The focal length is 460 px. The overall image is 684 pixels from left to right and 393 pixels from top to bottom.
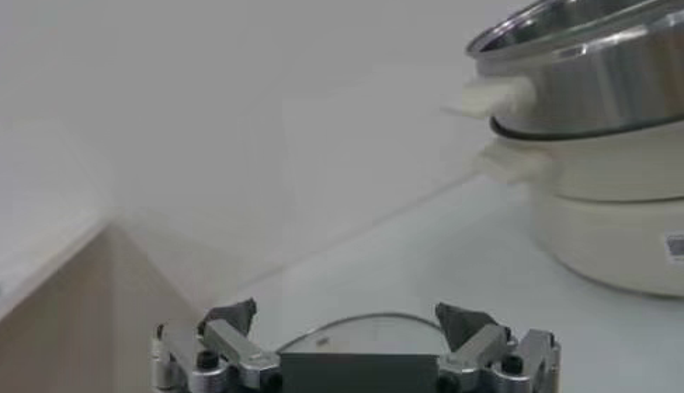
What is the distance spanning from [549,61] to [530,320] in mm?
226

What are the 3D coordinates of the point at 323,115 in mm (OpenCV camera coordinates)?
(-27, -116, 664)

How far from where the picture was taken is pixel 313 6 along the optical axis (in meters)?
0.61

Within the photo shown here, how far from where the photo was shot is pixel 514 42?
18.41 inches

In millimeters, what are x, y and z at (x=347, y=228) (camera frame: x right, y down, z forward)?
(8, 49, 727)

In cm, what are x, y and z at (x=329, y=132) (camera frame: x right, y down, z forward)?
(-1.9, -9.3, 67.3)

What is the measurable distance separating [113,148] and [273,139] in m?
0.23

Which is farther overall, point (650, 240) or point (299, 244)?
point (299, 244)

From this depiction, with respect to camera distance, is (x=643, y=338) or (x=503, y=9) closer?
(x=643, y=338)

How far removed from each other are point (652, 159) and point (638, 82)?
0.05 meters

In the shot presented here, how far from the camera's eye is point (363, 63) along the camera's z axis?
0.64m

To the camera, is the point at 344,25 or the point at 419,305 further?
the point at 344,25

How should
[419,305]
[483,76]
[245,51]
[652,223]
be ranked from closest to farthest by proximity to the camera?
[652,223]
[483,76]
[419,305]
[245,51]

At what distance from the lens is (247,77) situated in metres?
0.63

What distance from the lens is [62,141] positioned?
2.077 ft

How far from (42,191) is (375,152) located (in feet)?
1.61

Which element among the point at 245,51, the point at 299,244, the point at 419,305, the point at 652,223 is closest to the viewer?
the point at 652,223

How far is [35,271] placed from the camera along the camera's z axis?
0.53 metres

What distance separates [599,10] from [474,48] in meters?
0.14

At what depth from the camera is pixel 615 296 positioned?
389 millimetres

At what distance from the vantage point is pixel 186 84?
62.7 cm

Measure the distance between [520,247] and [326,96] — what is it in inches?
12.91

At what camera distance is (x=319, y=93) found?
2.137 feet
